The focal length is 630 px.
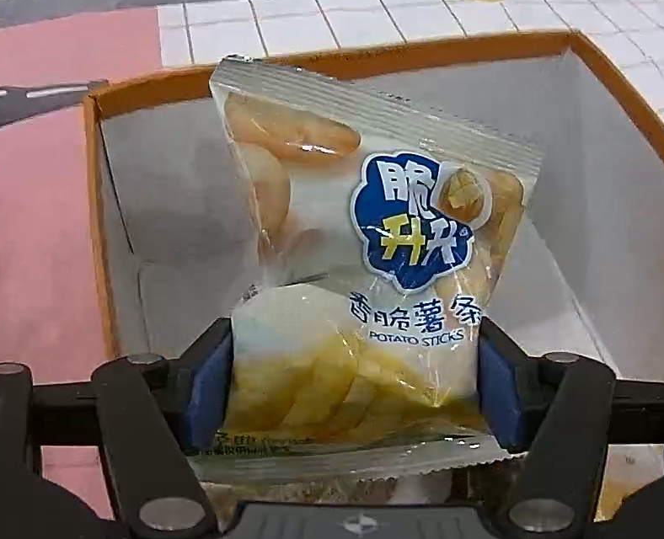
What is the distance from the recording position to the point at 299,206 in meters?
0.130

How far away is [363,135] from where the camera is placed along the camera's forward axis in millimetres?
133

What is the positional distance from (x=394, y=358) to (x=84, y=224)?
0.750 feet

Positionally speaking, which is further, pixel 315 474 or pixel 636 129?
pixel 636 129

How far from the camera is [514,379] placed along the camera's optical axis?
11.0 cm

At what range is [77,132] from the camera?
33.8 centimetres

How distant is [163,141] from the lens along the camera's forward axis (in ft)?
0.753

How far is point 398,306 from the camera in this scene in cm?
13.2

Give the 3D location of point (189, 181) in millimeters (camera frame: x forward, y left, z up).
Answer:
(252, 59, 35)

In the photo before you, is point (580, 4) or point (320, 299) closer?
point (320, 299)

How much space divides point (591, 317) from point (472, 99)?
0.407ft

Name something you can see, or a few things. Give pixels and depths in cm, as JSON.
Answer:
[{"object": "potato stick bag", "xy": [374, 243], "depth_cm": 13.2}]

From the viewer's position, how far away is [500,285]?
0.998 feet

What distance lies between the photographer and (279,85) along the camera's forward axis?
13.0 centimetres

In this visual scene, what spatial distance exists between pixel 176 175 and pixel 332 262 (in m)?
0.137

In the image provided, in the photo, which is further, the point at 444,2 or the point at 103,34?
the point at 444,2

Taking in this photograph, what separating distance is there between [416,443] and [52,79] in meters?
0.336

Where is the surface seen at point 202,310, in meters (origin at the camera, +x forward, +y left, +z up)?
(0.280, 0.058, -0.019)
